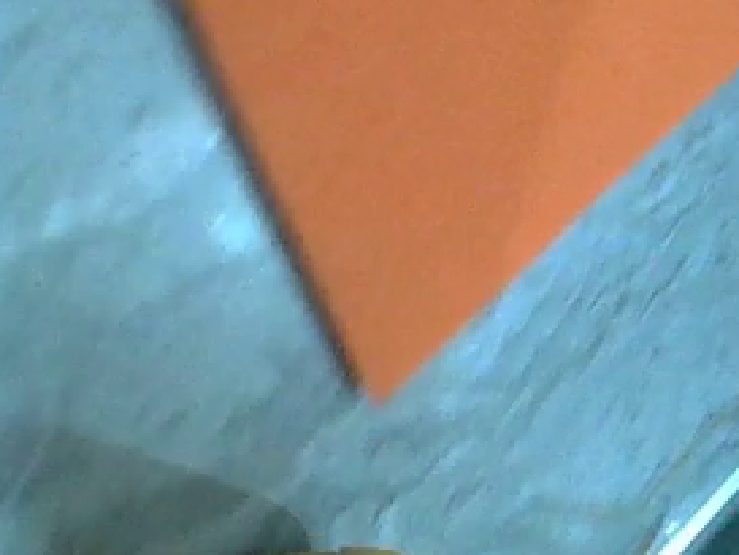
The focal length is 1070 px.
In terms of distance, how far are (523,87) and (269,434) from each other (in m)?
0.04

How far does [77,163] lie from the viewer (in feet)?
0.23

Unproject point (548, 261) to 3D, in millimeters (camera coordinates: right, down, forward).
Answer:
(17, -2, 104)

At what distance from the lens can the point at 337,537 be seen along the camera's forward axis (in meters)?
0.10

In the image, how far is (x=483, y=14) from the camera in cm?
8.9

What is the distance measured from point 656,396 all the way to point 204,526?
0.191 feet

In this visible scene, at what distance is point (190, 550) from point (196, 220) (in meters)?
0.03

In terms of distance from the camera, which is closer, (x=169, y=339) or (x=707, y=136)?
(x=169, y=339)

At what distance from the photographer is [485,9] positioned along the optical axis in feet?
0.29

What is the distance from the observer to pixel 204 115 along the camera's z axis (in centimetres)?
7.6

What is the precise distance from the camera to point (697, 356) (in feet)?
0.41

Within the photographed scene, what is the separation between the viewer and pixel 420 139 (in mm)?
88

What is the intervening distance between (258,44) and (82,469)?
34 millimetres

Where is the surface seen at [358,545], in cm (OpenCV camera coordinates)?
(-0.1, 2.2, 9.1)

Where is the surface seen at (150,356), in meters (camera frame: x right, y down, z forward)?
(-0.016, 0.006, 0.079)

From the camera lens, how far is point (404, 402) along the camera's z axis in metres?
0.10

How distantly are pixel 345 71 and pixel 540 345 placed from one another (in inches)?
1.53

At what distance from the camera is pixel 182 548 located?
0.09 meters

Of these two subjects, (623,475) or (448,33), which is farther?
(623,475)

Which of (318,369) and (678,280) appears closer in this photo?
(318,369)
